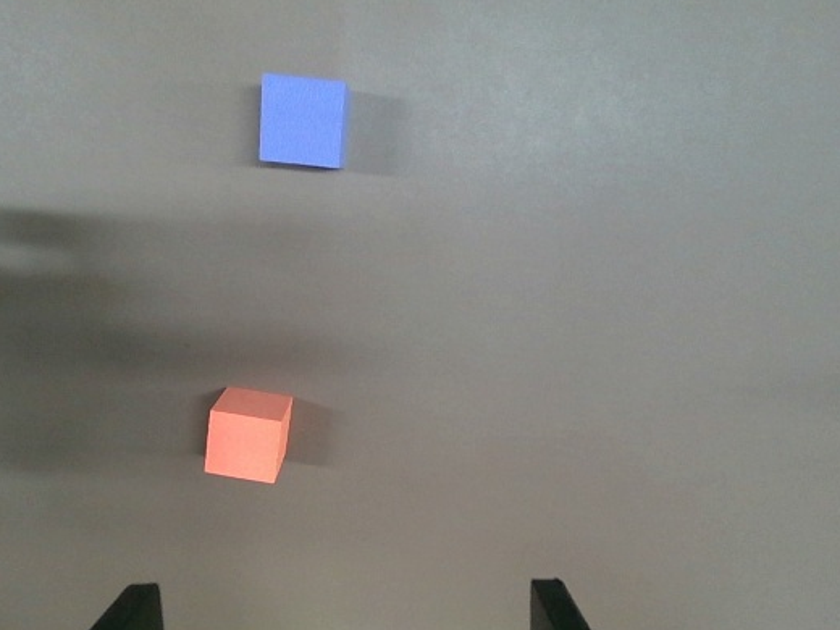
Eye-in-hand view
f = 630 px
Input: With respect to the gripper, is the orange block at 249,419 located on the left or on the right?
Output: It's left for the orange block at 249,419.
Input: In this image, is the blue block at 304,110 less than 0.5 m from the tips of the fingers? True or false?
Output: true
Input: With 0.2 m more along my pointing direction, would I still be short of the orange block at 249,419? True or false?
Output: true
